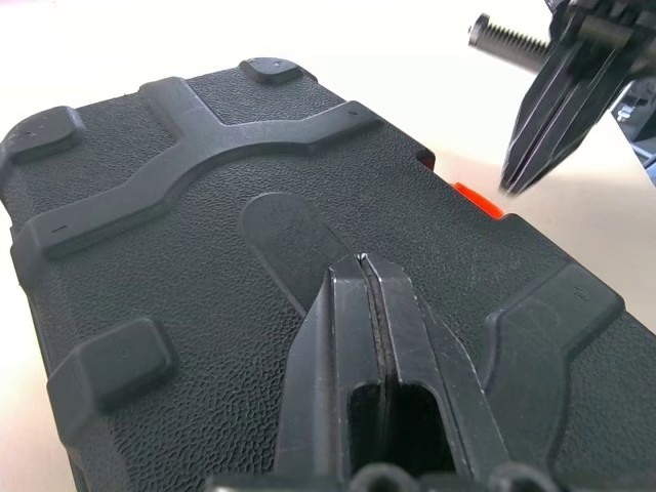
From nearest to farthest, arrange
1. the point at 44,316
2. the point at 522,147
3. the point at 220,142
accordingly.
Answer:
the point at 44,316 < the point at 220,142 < the point at 522,147

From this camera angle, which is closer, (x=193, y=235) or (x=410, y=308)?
(x=410, y=308)

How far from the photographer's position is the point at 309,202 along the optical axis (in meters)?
0.12

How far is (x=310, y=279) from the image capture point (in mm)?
104

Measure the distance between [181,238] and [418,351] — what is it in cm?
7.4

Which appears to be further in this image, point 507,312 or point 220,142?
point 220,142

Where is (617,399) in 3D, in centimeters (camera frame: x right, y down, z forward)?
(6.8, 3.5, 9.3)

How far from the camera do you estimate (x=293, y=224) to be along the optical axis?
11.4 cm

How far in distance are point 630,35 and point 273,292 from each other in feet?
0.57

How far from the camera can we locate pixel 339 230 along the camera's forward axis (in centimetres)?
11.5

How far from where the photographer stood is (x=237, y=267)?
0.346 feet

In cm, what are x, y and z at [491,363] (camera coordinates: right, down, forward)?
(3.9, 2.7, 9.5)

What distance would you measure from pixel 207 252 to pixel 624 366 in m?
0.11

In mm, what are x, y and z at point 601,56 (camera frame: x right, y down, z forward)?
(113, -80, 164)

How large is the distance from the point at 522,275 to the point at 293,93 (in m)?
0.11

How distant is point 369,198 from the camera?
0.12 metres

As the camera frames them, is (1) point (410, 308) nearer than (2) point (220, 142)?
Yes

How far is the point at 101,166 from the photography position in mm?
125

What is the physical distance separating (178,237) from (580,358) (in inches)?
4.20

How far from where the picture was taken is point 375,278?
74 mm

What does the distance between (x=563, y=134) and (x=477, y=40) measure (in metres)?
0.08

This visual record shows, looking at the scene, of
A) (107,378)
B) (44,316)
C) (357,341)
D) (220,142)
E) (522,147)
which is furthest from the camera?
(522,147)

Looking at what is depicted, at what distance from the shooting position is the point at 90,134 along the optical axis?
13.3 cm
